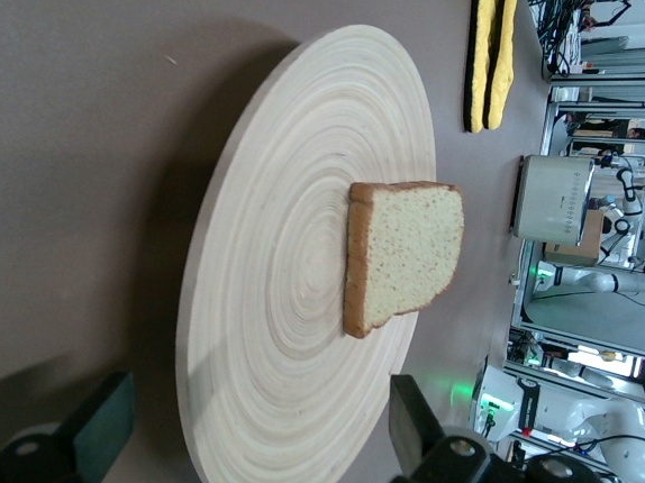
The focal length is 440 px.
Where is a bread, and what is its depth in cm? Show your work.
Location: (403, 253)
Endpoints: (400, 314), (407, 183)
Size in pixels = sqrt((407 - 400)^2 + (314 - 183)^2) = 131 px
True size: about 10.8 cm
Depth = focal length * true size / size in pixels = 440 * 10.8 / 131 = 36.3 cm
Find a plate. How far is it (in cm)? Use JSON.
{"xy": [287, 236], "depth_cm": 25.7}
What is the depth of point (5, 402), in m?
0.147
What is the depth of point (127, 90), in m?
0.168
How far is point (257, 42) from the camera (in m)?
0.229
